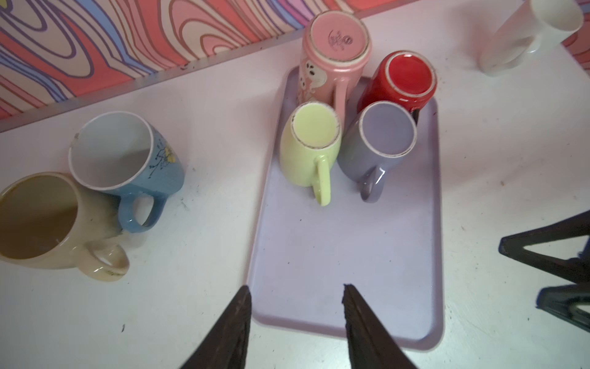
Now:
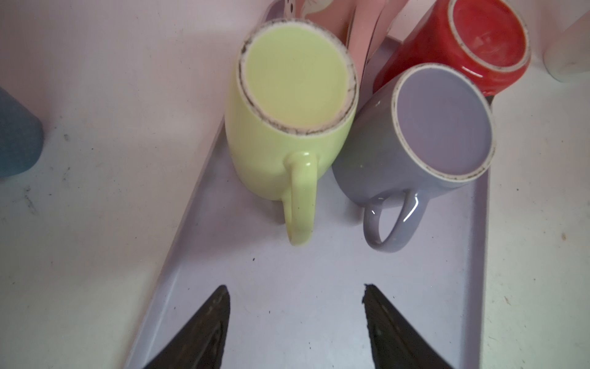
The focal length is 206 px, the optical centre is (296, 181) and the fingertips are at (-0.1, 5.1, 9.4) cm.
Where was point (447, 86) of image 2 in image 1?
[387, 112]
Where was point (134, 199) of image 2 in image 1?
[232, 196]
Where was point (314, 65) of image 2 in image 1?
[321, 119]
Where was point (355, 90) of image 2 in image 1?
[340, 126]
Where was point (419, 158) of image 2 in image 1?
[376, 149]
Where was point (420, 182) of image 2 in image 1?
[380, 161]
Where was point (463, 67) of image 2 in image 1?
[397, 98]
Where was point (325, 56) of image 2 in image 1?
[325, 114]
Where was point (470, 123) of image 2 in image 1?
[402, 127]
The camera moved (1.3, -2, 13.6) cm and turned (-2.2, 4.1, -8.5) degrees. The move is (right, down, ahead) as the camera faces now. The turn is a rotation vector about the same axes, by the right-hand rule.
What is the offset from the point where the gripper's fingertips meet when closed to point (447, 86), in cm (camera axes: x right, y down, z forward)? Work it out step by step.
Same point in image 1: (387, 112)
Lens distortion: small
Corrected for the turn = (387, 112) rotated by (2.2, -4.1, 8.5) degrees = (380, 118)
Parallax in x = 380 − 447 = -67 px
Pixels from centre = 380 − 296 = 84 px
Depth = (focal length × move right − pixels from centre × move ahead) ÷ parallax = (206 × 1.3 − 84 × 13.6) ÷ (-67) = (267.8 − 1142.4) ÷ (-67) = -874.6 ÷ (-67) = 13.1 cm
Right of the camera ≈ 9.6 cm
Down from the camera ≈ -5.6 cm
Offset = (right, down, depth) − fingertips = (9.6, -5.6, 13.1) − (-0.1, 5.1, 9.4) = (9.7, -10.7, 3.7) cm
Between the fingers? no
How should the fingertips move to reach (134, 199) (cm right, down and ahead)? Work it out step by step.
Same point in image 1: (232, 196)
Lens distortion: small
Corrected for the turn = (232, 196) rotated by (2.2, -4.1, 8.5) degrees = (215, 177)
Parallax in x = 215 − 134 = 81 px
Pixels from centre = 215 − 296 = -81 px
Depth = (focal length × move right − pixels from centre × move ahead) ÷ parallax = (206 × 1.3 − (-81) × 13.6) ÷ 81 = (267.8 − (-1101.6)) ÷ 81 = 1369.4 ÷ 81 = 16.9 cm
Right of the camera ≈ -13.3 cm
Down from the camera ≈ 1.3 cm
Offset = (right, down, depth) − fingertips = (-13.3, 1.3, 16.9) − (-0.1, 5.1, 9.4) = (-13.2, -3.8, 7.5) cm
Between the fingers? no
